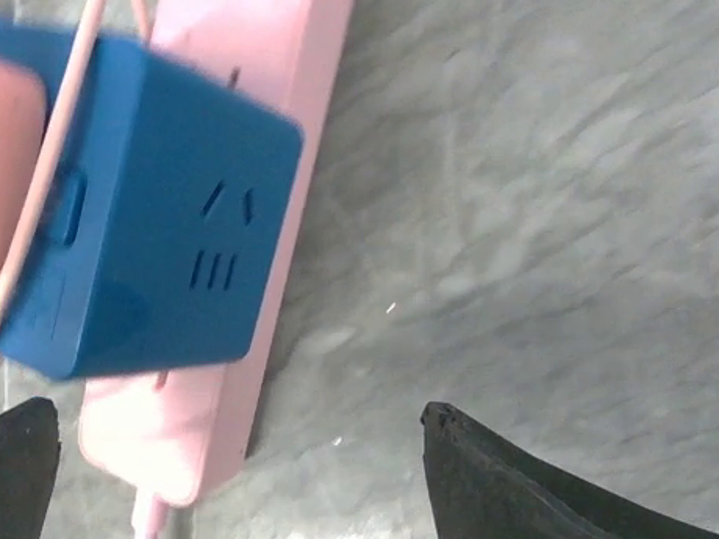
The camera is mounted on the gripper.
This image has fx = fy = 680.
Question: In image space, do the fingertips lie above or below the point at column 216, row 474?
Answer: Above.

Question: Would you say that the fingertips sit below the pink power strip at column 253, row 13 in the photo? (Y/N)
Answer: Y.

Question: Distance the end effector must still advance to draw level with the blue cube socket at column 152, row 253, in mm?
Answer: 16 millimetres.

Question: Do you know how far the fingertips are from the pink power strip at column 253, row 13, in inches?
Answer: 3.9 inches.

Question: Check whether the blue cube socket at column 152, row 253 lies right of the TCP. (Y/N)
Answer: N.

